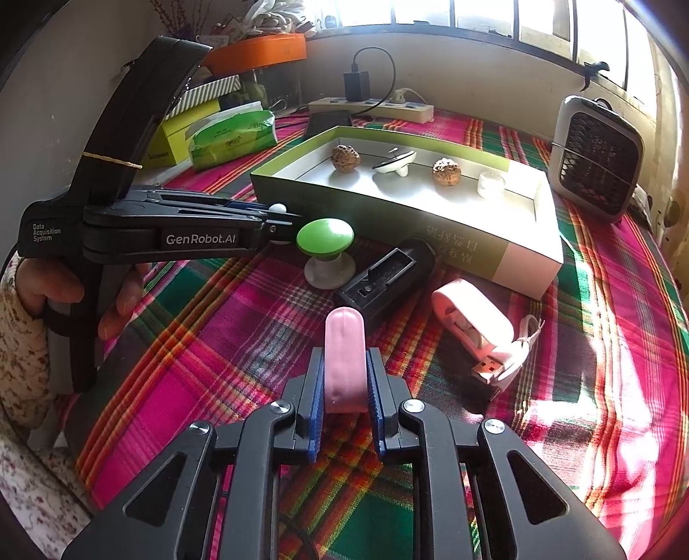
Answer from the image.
> Quick check: the green round lid wider than 7 cm?
No.
> Please determine how far apart the green round lid at (328, 236) and the plaid cloth at (218, 333) are. (in centimetres) Answer in a sentence.
That's roughly 8.8 cm.
> In this picture, how far from the camera is the box at (506, 241)? (in centimetres) Tell me briefly.
12.7 cm, roughly.
